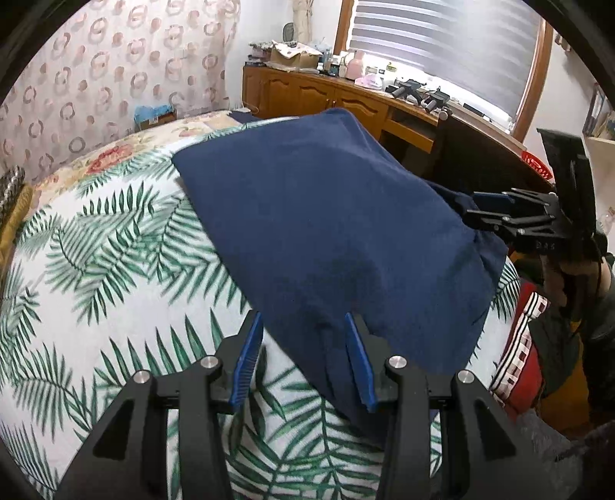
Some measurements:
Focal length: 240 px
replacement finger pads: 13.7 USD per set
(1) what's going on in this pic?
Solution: A gripper's view of a bedroom, with a navy cloth spread on a leaf-print bed and another black gripper at the right holding the cloth's edge.
(2) I'd like the distance from the camera to the navy blue garment seen at x=327, y=215. Give it in cm.
Solution: roughly 17.1 centimetres
(3) depth from camera for point x=298, y=76
Give it in cm.
Solution: roughly 125.3 centimetres
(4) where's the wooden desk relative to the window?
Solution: The wooden desk is under the window with the blinds.
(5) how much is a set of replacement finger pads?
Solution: 13.7 USD
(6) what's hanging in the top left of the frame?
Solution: a pale curtain with a ring pattern
(7) Which one's nearer, the palm-leaf bedsheet seen at x=115, y=250 or point x=272, y=94?
Solution: the palm-leaf bedsheet seen at x=115, y=250
